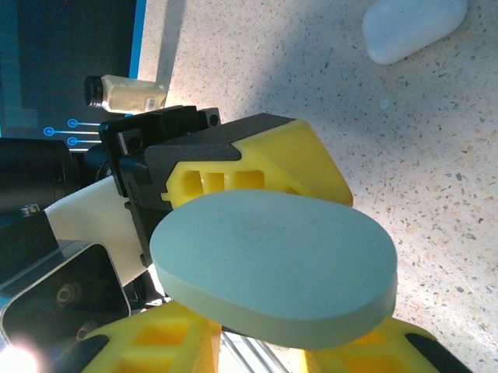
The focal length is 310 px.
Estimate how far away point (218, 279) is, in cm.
6.1
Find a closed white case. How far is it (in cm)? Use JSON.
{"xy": [412, 27], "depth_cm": 18.9}
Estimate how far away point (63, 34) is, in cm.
50.6
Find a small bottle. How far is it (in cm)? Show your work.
Pixel: (128, 94)
Endpoints: (85, 90), (164, 101)
Apparent size = √((164 - 85)² + (101 - 90)²) = 80 px
Physical size ≈ 10.9 cm
Distance = focal length × physical size / apparent size = 310 × 10.9 / 80 = 42.2 cm
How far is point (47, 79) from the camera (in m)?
0.522
